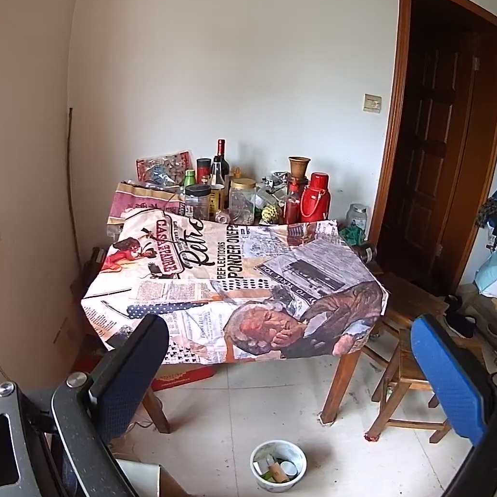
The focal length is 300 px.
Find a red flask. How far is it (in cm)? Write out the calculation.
Location: (314, 203)
Edges: (315, 172), (315, 221)
Apparent size = 221 - 172 = 49 px
Real size ≈ 17.3 cm
Distance = focal length · real size / apparent size = 300 · 17.3 / 49 = 105.9 cm
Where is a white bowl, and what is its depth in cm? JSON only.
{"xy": [285, 450], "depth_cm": 84.2}
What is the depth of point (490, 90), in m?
1.41
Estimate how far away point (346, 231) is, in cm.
136.1
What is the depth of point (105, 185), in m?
1.17
